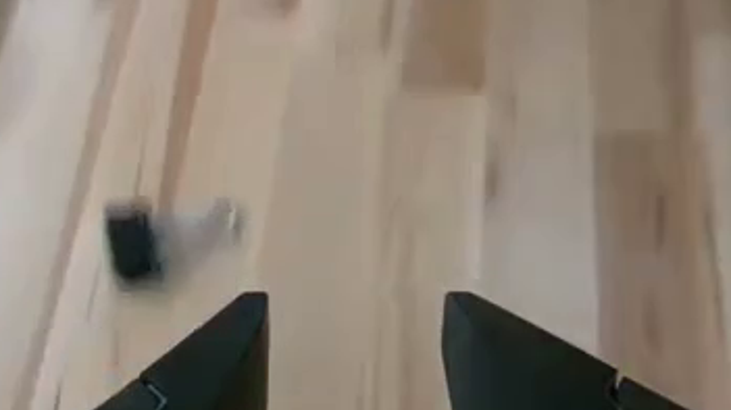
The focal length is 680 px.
Q: From where this photo was taken, how far away is pixel (517, 75)?
A: 30.6 centimeters
Q: What's farther from the viewpoint: pixel (255, 388) or pixel (325, 213)?
A: pixel (325, 213)
Q: Tell me the distance from the viewpoint to pixel (42, 336).
A: 27.6 centimeters
Q: Range to pixel (394, 150)?
A: 29.7 centimeters
Q: From the camera's point of view, which is nearer: pixel (419, 329) or pixel (5, 148)?
A: pixel (419, 329)
